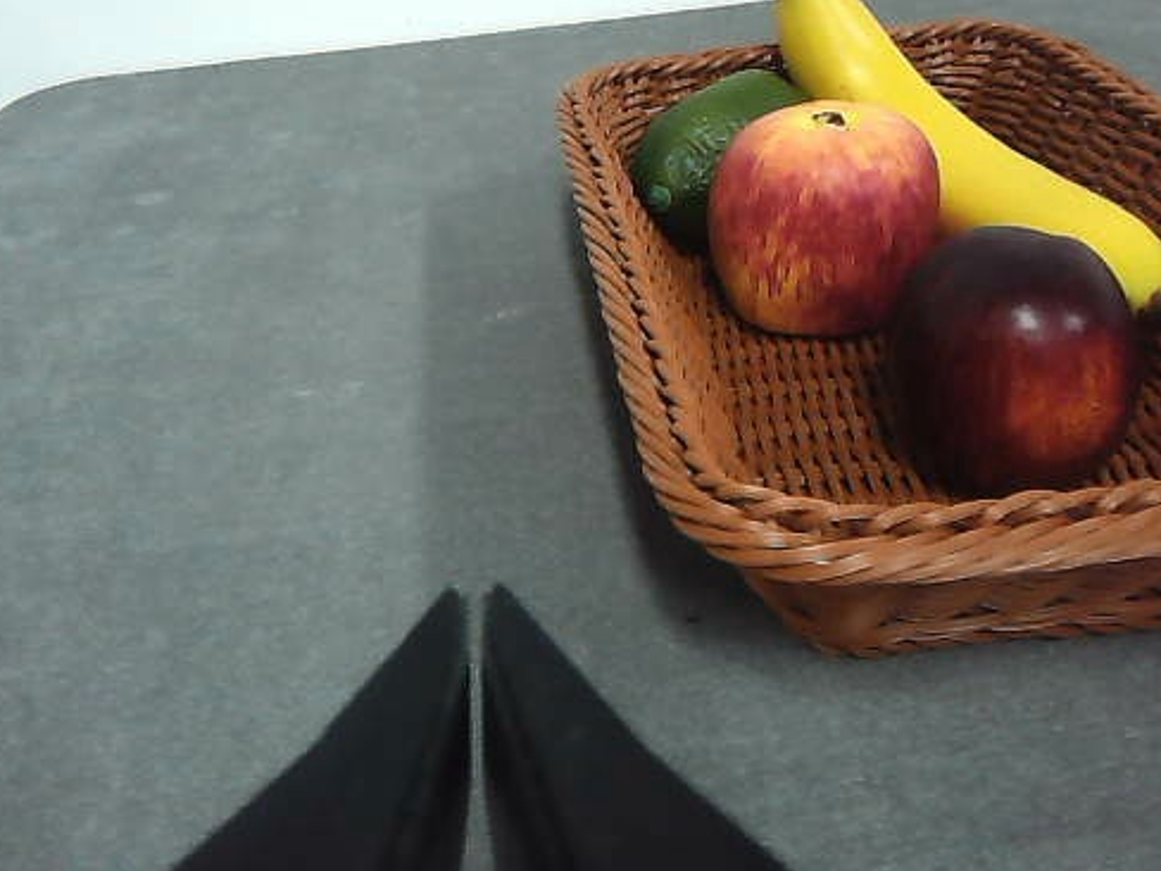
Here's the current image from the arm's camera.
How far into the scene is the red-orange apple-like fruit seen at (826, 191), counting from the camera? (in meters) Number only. 0.314
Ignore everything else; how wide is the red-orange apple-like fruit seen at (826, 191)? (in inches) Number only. 2.6
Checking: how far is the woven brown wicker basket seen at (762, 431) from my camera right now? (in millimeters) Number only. 315
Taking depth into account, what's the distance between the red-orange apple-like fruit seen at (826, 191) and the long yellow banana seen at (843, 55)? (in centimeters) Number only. 10.3
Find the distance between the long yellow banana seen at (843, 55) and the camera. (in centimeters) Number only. 39.2
